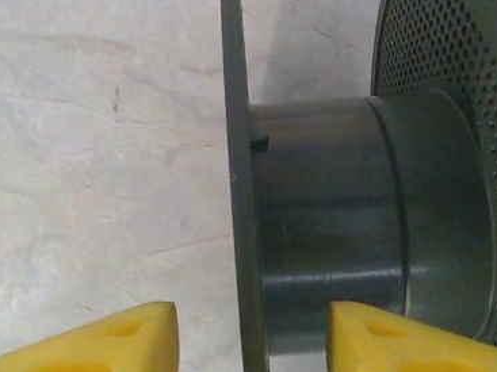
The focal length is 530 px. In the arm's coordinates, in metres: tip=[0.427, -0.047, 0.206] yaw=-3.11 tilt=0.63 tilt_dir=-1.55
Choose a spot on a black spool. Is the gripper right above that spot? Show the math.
Black spool: at (337, 196)
Spot straight below the gripper: (252, 331)
Offset right in the picture ≈ 0.023 m
Offset up in the picture ≈ 0.025 m
Picture right, in the arm's axes = (cos(yaw), sin(yaw)) = (cos(-3.11), sin(-3.11)) = (-1.000, -0.032)
Picture up, in the arm's axes = (-sin(yaw), cos(yaw)) = (0.032, -1.000)
Move = offset right × picture right + offset up × picture up = 0.023 × (-1.000, -0.032) + 0.025 × (0.032, -1.000) = (-0.022, -0.026) m
Goal = tip + move = (0.427, -0.047) + (-0.022, -0.026) = (0.405, -0.073) m
Length of the move = √((-0.022)² + (-0.026)²) = 0.034 m
Lined up (within 0.02 m)? 0.034 ≥ 0.02, so no
